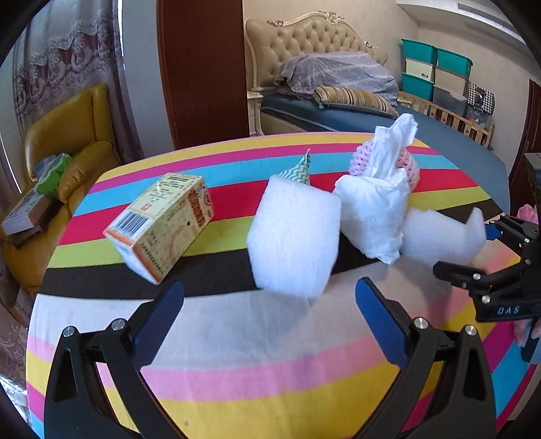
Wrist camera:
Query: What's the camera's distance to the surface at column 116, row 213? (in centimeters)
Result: 24.4 centimeters
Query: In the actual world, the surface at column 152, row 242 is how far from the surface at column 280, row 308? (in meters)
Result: 0.114 meters
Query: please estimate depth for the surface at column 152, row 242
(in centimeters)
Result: 14.9 centimeters
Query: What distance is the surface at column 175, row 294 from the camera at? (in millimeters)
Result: 99 millimeters
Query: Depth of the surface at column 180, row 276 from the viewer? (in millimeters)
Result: 172 millimeters
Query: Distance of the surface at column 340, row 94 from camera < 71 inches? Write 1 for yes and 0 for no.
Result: 1
